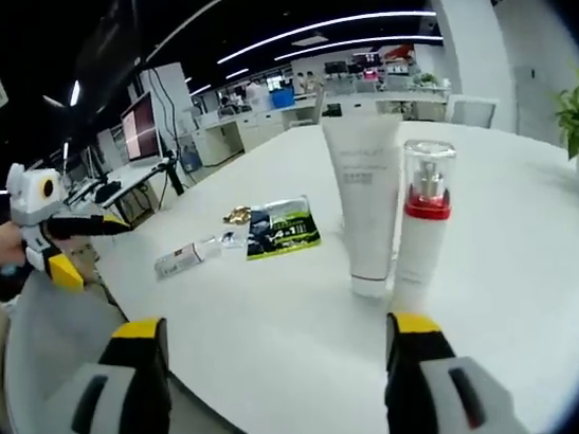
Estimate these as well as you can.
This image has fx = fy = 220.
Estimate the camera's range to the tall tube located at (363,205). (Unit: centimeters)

about 17 centimeters

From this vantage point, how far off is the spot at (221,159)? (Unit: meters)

about 3.86 meters

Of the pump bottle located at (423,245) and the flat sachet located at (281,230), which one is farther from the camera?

the flat sachet

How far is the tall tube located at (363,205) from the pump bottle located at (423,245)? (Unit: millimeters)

about 59 millimeters

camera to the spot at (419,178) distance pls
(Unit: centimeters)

about 14 centimeters

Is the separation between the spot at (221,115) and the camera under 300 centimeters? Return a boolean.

false

